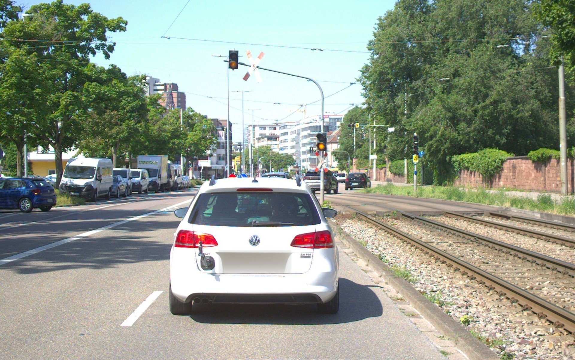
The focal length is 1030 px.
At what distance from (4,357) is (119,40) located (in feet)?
187

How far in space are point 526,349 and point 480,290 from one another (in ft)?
15.5

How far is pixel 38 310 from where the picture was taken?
11.1 m

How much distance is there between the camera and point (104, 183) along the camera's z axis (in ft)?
193

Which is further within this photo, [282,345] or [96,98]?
[96,98]

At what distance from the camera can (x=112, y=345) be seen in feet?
29.1

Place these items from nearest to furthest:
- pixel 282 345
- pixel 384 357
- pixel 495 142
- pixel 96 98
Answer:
pixel 384 357 < pixel 282 345 < pixel 96 98 < pixel 495 142

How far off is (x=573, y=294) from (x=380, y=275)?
3.13 meters

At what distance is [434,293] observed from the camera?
12606 mm

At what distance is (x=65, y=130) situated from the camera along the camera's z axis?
212 ft

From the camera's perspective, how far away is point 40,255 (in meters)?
18.2

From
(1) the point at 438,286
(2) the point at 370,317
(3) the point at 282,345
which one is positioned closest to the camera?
(3) the point at 282,345

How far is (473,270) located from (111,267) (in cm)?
558

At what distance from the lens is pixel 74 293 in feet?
41.5

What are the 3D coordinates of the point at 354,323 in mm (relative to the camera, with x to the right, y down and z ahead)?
(686, 1467, 10287)

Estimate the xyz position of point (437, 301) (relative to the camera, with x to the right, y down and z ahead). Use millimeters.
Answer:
(1694, 1379, 11449)

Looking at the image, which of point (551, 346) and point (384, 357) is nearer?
point (384, 357)

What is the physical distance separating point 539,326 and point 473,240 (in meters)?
12.8

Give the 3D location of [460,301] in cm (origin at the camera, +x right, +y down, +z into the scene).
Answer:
(206, 146, 1209)

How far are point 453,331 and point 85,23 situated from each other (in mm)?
56802

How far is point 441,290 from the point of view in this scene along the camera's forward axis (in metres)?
13.1

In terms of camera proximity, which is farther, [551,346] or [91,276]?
[91,276]

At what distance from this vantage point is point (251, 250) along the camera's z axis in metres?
9.81
